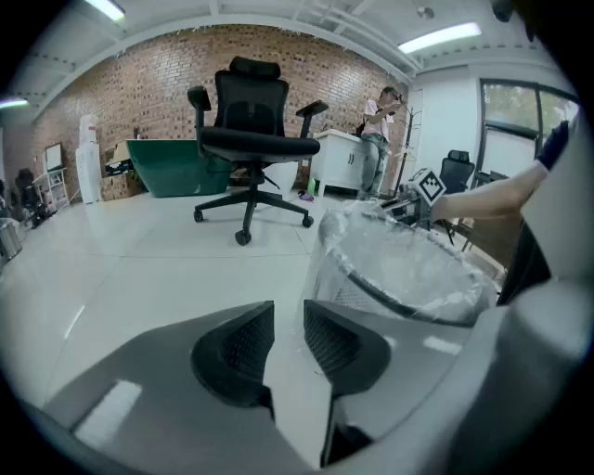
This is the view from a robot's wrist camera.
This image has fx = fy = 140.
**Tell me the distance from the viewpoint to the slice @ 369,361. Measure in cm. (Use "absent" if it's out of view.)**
absent

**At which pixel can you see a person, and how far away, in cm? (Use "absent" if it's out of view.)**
379,121, 122.8cm

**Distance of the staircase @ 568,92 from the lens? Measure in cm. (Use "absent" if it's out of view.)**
absent

